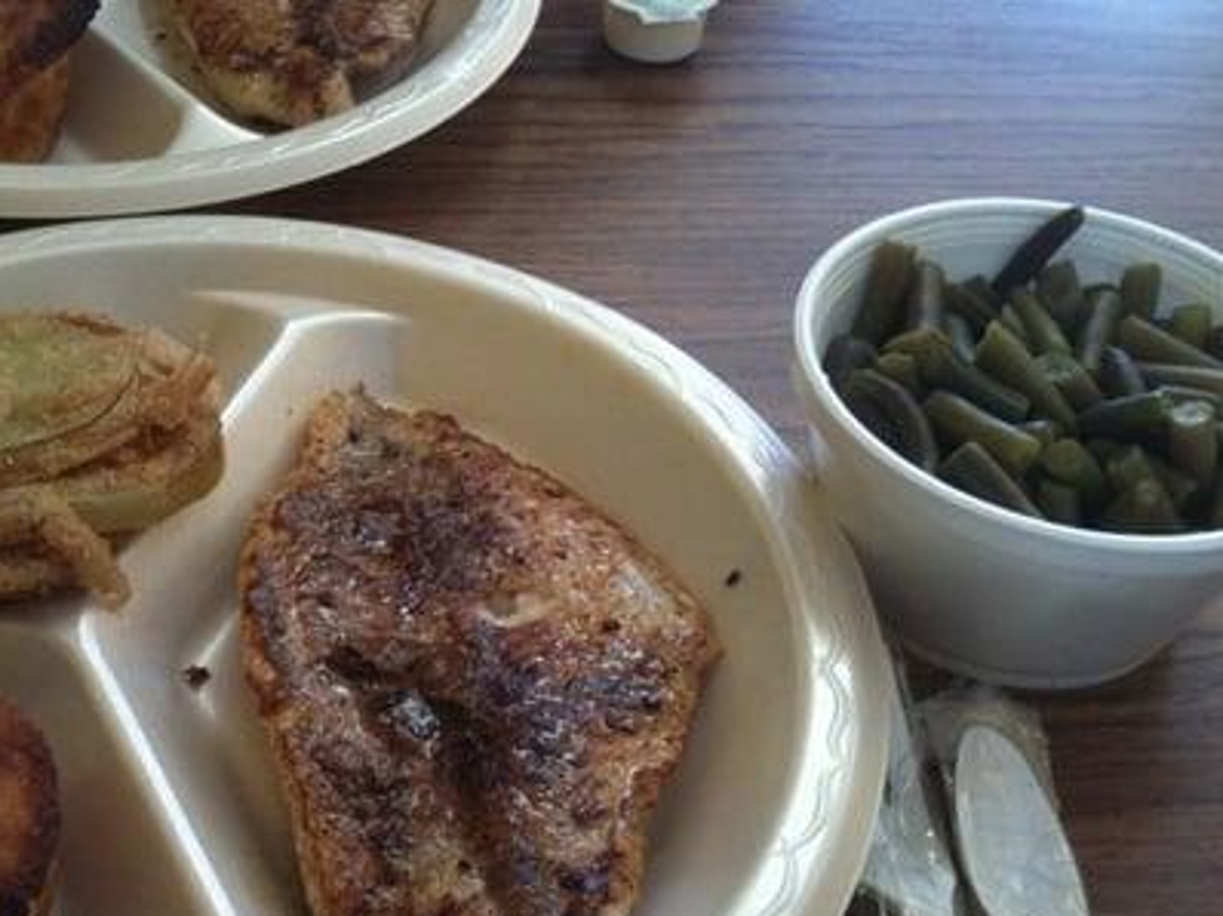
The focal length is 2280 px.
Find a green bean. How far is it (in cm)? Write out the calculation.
Location: (981, 431)
Endpoints: (926, 401), (1037, 459)
Size in the image = sqrt((1037 - 926)**2 + (459 - 401)**2) = 125 px
Actual size ~ 2.5 cm
Distance = focal length * actual size / size in the image = 2280 * 2.5 / 125 = 45.6 cm
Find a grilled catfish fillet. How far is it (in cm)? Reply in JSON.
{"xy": [462, 714], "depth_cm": 45.1}
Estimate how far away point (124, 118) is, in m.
0.64
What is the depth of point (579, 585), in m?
0.47
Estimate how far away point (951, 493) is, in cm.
44.3
